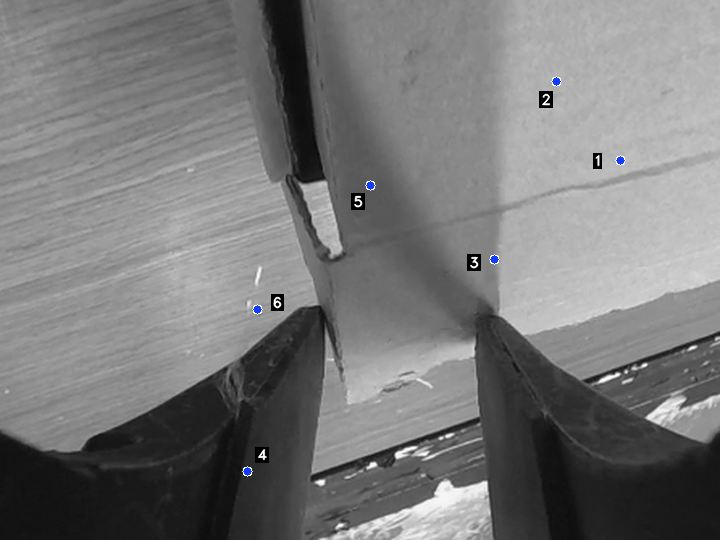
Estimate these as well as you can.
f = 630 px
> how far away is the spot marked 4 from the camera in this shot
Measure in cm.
Close to 8.1 centimeters.
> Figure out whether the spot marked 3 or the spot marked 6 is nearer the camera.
The spot marked 3 is in front.
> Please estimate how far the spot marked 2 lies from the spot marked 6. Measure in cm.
Best guess: 17.3 centimeters.
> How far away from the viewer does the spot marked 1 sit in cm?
11.8 centimeters.
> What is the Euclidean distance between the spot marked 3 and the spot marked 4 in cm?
Best guess: 6.9 centimeters.
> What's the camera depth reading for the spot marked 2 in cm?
Looks like 10.5 centimeters.
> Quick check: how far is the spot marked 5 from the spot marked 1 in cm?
Around 4.9 centimeters.
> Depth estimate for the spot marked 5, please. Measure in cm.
I'd estimate 11.1 centimeters.
